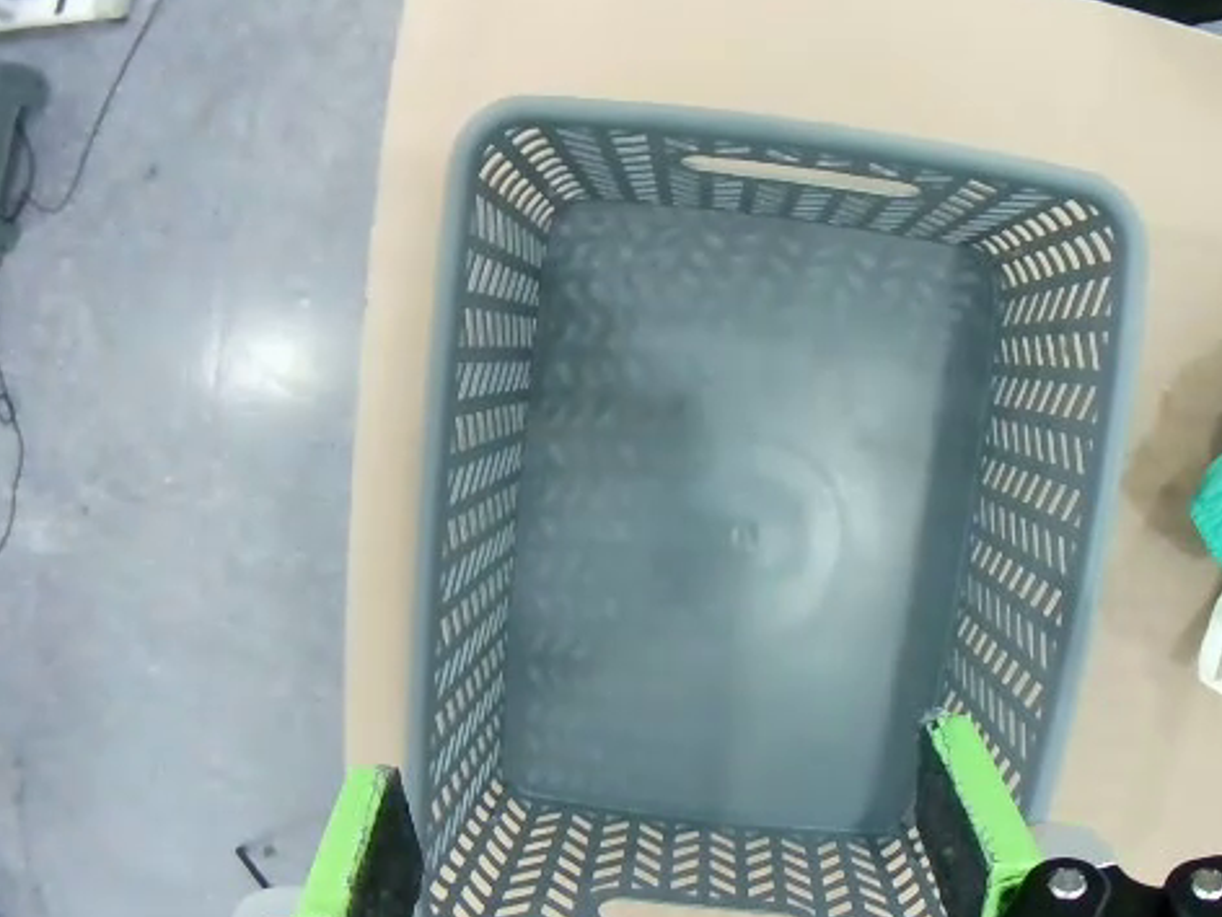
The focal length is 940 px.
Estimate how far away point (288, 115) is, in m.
1.23
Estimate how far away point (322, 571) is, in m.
1.32
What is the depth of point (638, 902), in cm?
36.7
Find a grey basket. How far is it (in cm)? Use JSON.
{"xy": [777, 384], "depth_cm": 40.1}
